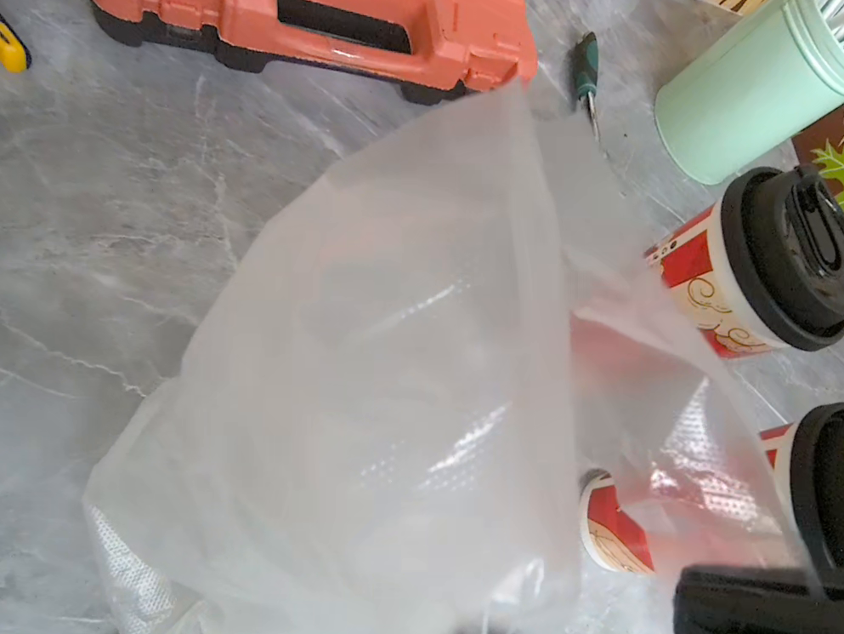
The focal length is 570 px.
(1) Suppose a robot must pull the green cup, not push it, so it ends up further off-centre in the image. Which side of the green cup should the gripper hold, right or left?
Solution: Right
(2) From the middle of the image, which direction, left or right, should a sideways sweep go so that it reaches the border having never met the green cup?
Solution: Left
